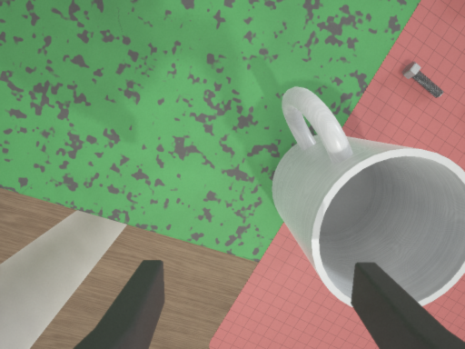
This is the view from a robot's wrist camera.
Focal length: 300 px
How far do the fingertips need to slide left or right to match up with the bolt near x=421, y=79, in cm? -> My estimate is 11.5 cm right.
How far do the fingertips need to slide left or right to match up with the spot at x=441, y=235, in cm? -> My estimate is 9.4 cm right.
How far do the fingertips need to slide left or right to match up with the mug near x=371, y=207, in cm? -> My estimate is 8.9 cm right.
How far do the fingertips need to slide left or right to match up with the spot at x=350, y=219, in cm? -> My estimate is 7.6 cm right.
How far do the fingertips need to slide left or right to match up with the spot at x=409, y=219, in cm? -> My estimate is 9.2 cm right.
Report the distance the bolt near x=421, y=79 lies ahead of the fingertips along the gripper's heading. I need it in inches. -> 4.5 in in the pointing direction.
